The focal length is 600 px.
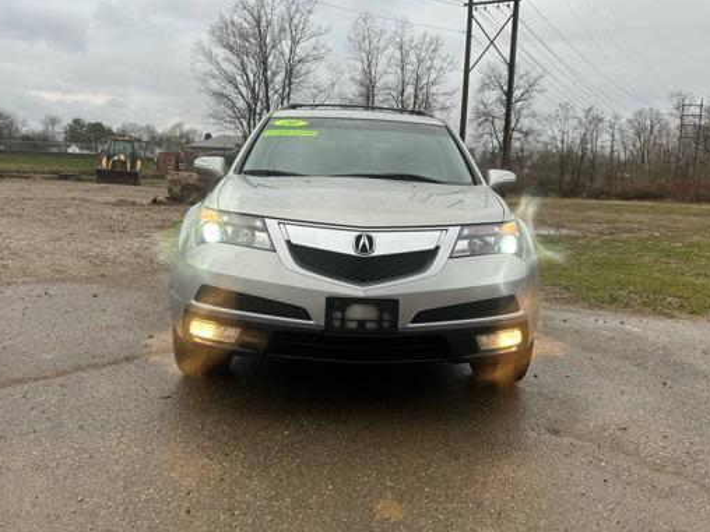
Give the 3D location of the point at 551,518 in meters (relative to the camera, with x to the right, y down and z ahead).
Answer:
(0.79, 1.02, 2.45)

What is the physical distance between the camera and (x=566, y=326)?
554cm

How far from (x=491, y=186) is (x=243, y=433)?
7.98 ft

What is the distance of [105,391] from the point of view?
362 cm

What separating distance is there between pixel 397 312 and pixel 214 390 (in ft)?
4.42

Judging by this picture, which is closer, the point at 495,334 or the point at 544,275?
the point at 495,334

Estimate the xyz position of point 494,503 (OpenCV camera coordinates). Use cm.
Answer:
(58, 99, 255)

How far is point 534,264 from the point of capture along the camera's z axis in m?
3.37

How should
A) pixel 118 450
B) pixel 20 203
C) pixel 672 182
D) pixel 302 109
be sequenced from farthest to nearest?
1. pixel 672 182
2. pixel 20 203
3. pixel 302 109
4. pixel 118 450

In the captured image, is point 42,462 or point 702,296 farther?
point 702,296

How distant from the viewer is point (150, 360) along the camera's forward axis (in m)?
4.18

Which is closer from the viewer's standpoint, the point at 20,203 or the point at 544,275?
the point at 544,275

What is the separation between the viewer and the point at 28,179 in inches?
1260

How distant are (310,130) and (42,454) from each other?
8.81 ft

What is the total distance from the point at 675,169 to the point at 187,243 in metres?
53.1

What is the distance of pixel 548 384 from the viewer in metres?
3.98

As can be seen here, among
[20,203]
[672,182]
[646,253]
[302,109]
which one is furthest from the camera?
[672,182]

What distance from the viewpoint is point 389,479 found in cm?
270

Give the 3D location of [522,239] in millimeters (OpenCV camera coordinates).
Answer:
(946, -151, 3380)

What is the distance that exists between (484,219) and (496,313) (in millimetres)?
519

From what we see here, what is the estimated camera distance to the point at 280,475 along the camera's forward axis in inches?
107

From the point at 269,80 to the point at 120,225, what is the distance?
46507 millimetres

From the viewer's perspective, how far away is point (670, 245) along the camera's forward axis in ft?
41.0
